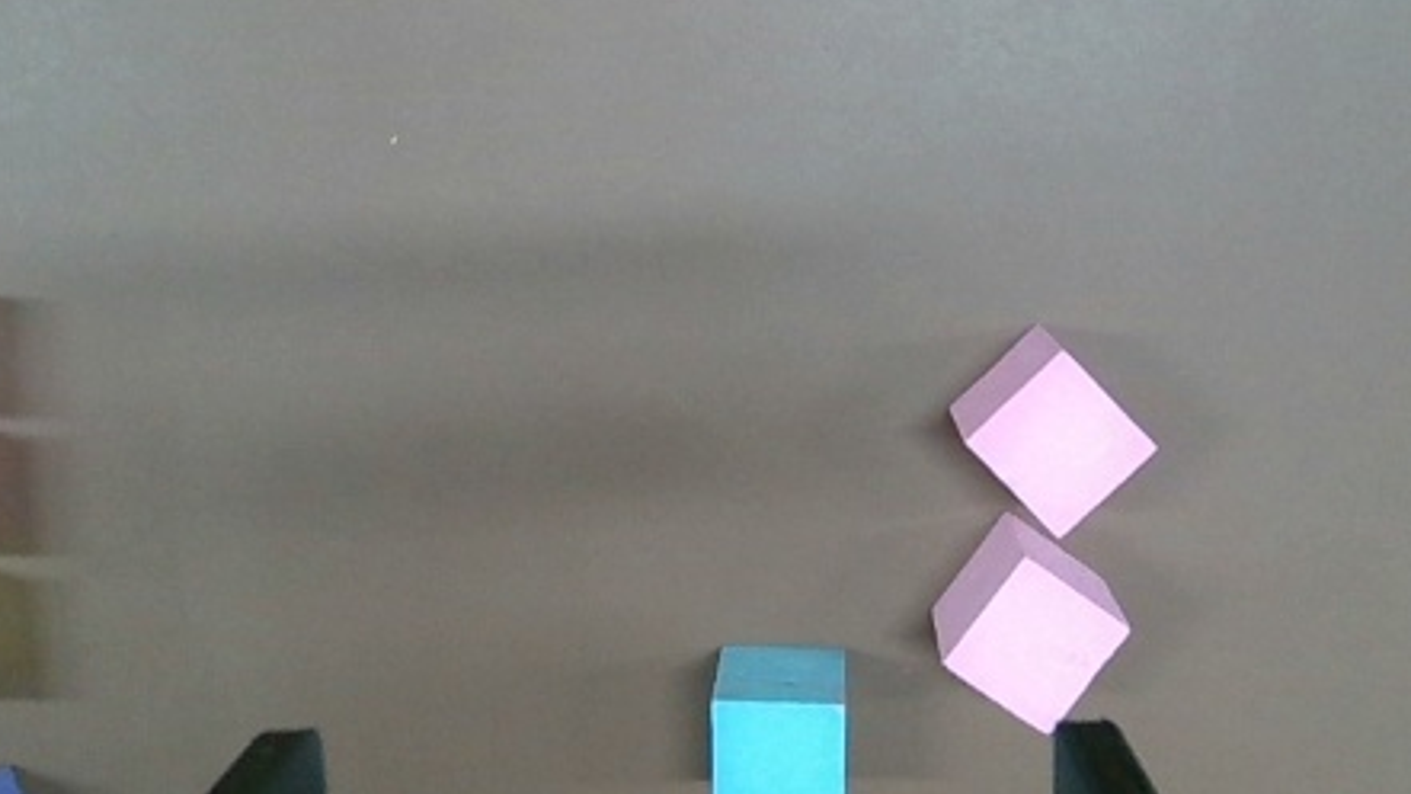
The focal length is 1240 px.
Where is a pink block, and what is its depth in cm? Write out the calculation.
Pixel: (1028, 622)
Edges: (961, 575), (1091, 673)
Size in pixels = √((1091 - 961)² + (673 - 575)²) = 163 px
Physical size ≈ 7.3 cm
Depth = focal length × physical size / size in pixels = 1240 × 7.3 / 163 = 55.5 cm
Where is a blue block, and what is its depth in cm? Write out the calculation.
Pixel: (779, 699)
Edges: (711, 734), (846, 734)
Size in pixels = 846 - 711 = 135 px
Physical size ≈ 6.1 cm
Depth = focal length × physical size / size in pixels = 1240 × 6.1 / 135 = 56.0 cm
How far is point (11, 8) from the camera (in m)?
0.578
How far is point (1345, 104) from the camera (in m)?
0.565
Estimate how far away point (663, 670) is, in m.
0.617
